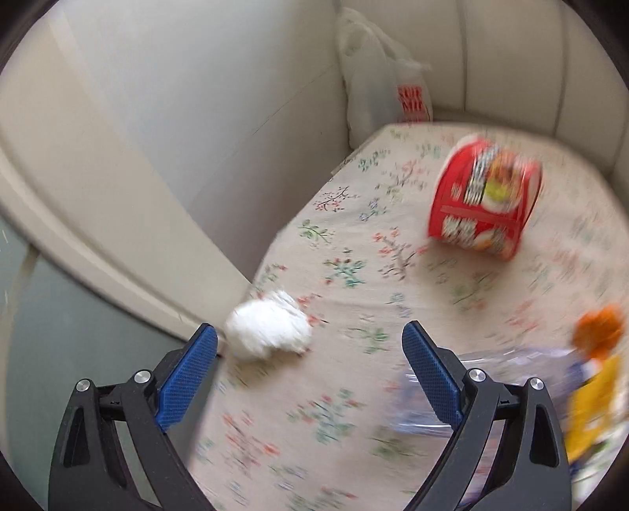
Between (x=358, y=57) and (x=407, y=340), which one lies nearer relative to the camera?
(x=407, y=340)

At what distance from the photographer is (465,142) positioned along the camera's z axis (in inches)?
7.08

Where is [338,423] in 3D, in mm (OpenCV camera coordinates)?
(21, 121, 150)

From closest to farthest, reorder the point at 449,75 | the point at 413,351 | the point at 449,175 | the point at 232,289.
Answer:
the point at 413,351 < the point at 449,175 < the point at 232,289 < the point at 449,75

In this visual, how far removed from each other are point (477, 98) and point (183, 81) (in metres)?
0.878

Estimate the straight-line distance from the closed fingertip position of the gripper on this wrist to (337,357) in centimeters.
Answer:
6.7

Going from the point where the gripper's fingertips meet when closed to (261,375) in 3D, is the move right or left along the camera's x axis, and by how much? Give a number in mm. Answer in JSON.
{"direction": "left", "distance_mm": 41}

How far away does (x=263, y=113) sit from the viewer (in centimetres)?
36.2

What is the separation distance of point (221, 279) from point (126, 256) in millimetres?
95

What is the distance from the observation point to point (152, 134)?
8.10 inches

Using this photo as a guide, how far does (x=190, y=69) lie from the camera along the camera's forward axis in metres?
0.212

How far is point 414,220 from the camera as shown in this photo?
22.7cm

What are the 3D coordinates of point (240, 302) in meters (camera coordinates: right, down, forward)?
(-0.069, 0.041, 0.231)

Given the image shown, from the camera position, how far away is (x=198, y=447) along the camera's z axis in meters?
0.156

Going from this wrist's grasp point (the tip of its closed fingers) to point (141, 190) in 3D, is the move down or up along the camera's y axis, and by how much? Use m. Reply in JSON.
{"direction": "up", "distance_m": 0.079}

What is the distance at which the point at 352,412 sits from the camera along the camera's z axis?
151 millimetres

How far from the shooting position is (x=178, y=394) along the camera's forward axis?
0.065 meters

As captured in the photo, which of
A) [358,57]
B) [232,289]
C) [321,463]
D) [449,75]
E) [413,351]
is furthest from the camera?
[449,75]

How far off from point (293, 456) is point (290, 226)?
0.228 meters

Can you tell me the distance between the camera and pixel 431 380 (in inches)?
2.93

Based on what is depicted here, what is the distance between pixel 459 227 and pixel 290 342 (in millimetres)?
162

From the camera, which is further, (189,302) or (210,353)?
(189,302)

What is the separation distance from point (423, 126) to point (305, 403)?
15.96 inches

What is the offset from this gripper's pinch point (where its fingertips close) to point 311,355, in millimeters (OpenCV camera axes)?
(2, 42, 54)

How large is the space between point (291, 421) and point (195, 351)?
0.120 metres

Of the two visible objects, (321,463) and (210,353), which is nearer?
(210,353)

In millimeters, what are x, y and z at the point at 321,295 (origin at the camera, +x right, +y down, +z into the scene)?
(10, 31, 211)
